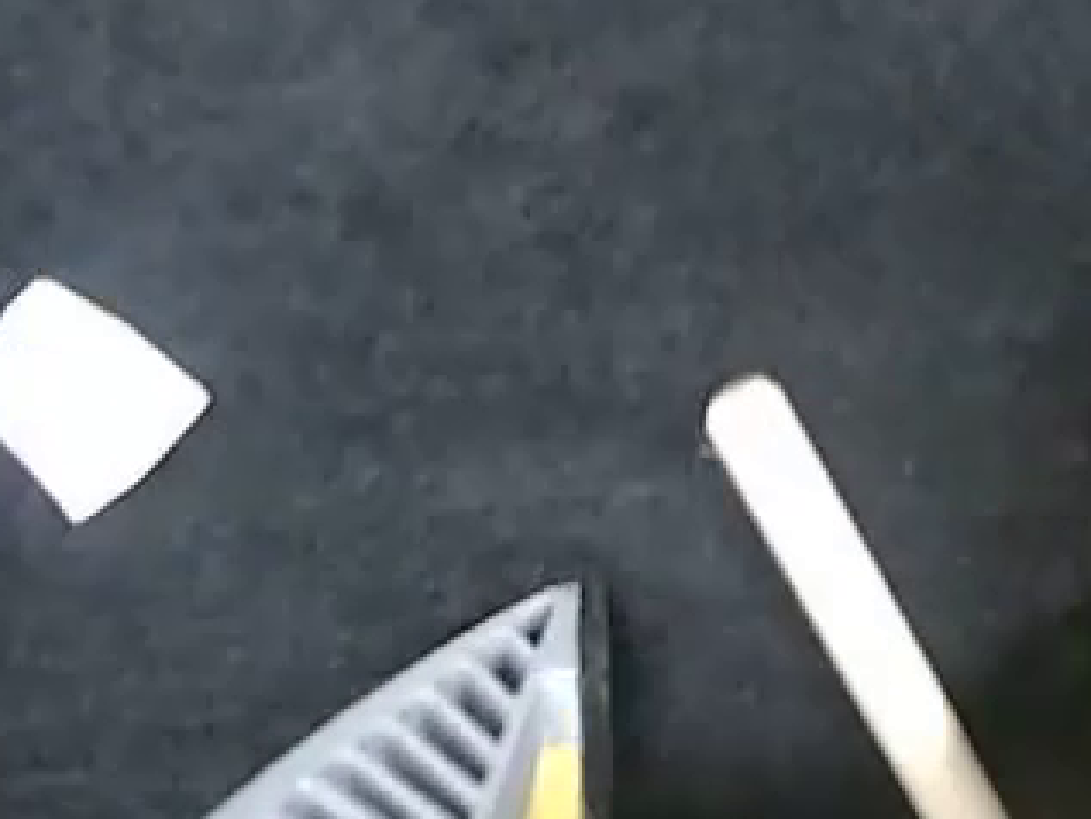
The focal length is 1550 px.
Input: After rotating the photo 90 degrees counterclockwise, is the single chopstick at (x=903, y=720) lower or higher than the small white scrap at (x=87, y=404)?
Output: higher
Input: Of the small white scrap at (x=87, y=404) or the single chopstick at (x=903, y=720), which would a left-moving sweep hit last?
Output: the small white scrap
